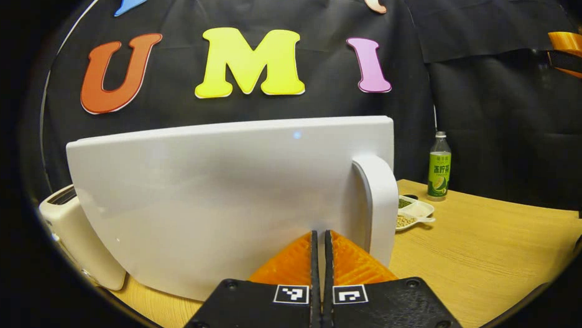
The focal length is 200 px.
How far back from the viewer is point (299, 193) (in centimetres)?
13.9

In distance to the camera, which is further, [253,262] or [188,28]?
[188,28]

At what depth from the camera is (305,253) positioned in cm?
11.5

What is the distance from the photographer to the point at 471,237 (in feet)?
0.755

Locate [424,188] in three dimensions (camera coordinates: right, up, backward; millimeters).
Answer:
(414, -100, -521)

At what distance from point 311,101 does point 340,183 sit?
0.527 meters

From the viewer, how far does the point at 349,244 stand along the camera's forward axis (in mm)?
119

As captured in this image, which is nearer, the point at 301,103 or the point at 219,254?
the point at 219,254

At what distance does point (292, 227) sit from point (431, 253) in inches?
10.40

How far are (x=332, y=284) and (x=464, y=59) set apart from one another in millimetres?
1074

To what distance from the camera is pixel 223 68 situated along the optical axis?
50.6 centimetres

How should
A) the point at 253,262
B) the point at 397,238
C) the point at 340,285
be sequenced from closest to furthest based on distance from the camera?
the point at 340,285, the point at 253,262, the point at 397,238

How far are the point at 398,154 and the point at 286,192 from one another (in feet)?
2.427

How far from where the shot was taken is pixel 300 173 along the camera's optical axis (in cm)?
13.6

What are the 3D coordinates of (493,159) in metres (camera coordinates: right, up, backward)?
(0.878, -0.004, -0.532)

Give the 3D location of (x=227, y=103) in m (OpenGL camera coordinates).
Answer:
(-0.191, 0.193, -0.531)

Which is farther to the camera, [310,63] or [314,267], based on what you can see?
[310,63]

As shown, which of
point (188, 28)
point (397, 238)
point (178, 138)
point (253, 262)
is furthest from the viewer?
point (188, 28)

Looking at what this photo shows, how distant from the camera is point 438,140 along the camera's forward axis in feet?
1.282

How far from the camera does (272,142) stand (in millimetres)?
129

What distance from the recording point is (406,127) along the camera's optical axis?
2.382 feet

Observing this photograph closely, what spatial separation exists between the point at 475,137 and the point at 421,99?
34.1 cm

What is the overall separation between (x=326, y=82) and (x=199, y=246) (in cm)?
64.5
